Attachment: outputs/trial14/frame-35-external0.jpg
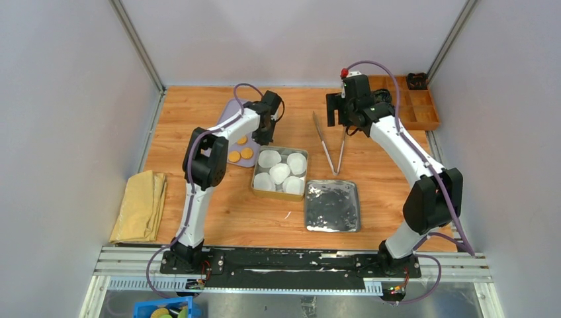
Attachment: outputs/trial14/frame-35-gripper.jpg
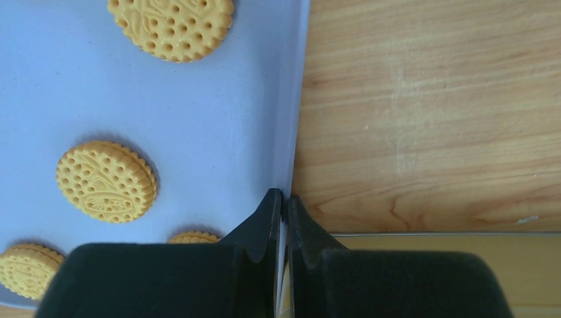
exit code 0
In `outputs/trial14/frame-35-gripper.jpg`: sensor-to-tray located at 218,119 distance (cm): 13.3
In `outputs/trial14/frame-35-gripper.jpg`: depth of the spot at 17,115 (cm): 14.0
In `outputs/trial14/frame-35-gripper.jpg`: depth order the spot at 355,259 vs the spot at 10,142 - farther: spot at 10,142
